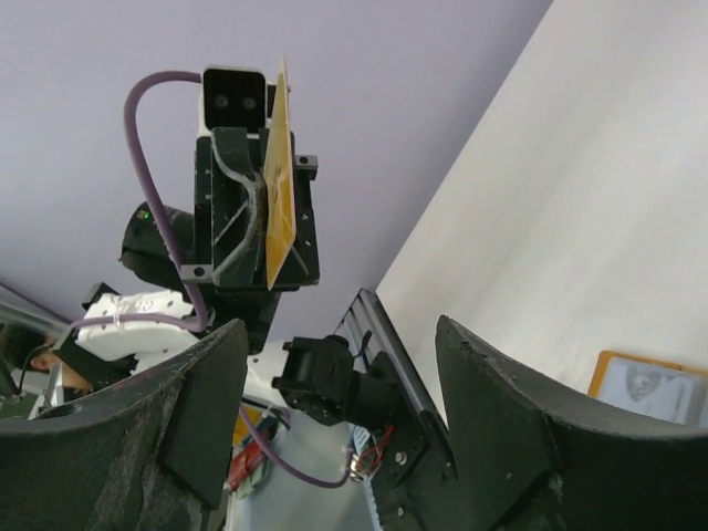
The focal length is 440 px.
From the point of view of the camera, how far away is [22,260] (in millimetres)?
714

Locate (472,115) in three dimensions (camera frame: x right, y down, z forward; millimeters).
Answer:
(208, -269, 755)

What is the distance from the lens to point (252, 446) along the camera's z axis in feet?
2.86

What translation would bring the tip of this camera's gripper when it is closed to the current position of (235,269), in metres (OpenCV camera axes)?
(-0.059, -0.020, 0.078)

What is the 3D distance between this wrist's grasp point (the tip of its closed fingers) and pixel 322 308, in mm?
695

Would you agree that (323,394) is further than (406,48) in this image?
No

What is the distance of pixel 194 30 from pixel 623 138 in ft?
1.96

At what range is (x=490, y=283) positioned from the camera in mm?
489

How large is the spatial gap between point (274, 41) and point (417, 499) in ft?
2.15

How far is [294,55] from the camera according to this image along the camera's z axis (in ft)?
2.23

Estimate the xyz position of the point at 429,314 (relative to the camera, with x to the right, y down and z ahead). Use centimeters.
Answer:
(10.1, 6.1, 57.8)

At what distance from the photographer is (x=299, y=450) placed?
2.498 feet

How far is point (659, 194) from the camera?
342mm

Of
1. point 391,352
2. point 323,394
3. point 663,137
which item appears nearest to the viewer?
point 663,137

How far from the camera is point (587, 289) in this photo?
36.6cm

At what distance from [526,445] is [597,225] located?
37.1cm

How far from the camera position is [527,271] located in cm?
44.5

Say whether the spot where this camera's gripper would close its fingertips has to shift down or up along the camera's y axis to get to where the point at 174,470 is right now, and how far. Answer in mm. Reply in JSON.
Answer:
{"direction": "down", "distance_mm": 18}

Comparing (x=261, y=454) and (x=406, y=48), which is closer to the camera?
(x=406, y=48)

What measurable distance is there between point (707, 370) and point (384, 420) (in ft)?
1.11

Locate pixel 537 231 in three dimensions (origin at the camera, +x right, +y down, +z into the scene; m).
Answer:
(0.194, -0.040, 0.457)

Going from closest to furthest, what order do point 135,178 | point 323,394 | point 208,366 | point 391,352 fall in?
1. point 208,366
2. point 323,394
3. point 391,352
4. point 135,178

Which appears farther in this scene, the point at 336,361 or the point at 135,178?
the point at 135,178

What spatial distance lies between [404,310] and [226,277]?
0.44m

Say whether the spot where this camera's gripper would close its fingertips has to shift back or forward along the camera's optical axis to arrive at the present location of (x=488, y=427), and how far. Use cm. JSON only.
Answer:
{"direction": "back", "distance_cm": 5.6}

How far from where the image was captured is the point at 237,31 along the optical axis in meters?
0.65

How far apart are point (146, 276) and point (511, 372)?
0.32 metres
